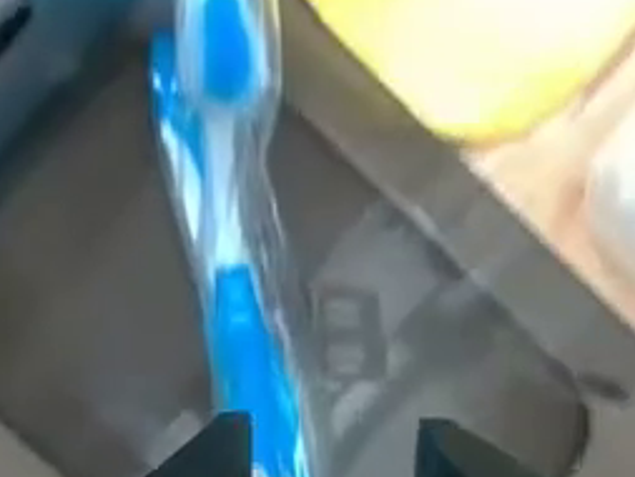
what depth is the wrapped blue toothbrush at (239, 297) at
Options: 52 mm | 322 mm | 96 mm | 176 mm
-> 176 mm
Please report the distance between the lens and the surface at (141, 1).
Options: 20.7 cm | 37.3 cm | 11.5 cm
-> 20.7 cm
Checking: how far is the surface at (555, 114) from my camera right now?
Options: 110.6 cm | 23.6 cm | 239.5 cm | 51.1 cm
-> 23.6 cm
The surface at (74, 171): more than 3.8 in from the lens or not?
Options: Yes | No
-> Yes
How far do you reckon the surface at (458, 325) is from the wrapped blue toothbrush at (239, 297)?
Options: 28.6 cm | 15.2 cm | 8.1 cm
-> 8.1 cm
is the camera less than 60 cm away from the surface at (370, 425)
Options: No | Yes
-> Yes
